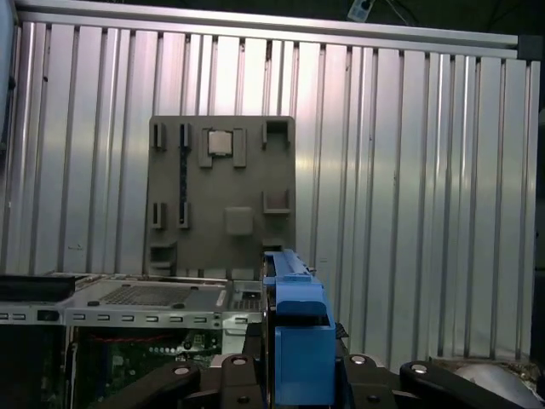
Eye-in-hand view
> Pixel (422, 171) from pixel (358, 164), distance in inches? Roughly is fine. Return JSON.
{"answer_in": 4}
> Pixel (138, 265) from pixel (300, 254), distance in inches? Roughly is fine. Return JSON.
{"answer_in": 9}
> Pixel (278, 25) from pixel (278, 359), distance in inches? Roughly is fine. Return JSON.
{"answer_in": 20}
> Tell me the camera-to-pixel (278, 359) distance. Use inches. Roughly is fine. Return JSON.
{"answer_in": 4}
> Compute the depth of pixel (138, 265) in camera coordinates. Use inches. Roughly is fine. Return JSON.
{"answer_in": 19}
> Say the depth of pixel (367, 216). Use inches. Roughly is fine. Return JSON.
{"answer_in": 20}
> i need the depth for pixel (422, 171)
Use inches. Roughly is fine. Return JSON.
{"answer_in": 20}
